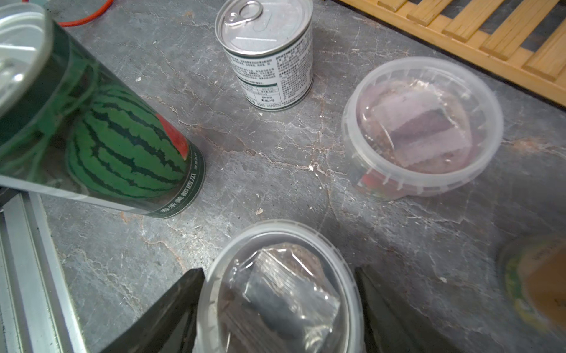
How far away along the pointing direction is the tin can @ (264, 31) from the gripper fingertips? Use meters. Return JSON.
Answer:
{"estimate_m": 0.115}
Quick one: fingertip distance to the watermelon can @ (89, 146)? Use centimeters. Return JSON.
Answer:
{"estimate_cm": 10.9}
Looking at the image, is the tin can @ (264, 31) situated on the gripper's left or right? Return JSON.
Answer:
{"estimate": "left"}
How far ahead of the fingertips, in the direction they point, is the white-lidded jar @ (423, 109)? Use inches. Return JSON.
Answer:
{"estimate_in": 1.8}
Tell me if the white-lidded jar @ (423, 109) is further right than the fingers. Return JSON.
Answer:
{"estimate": true}
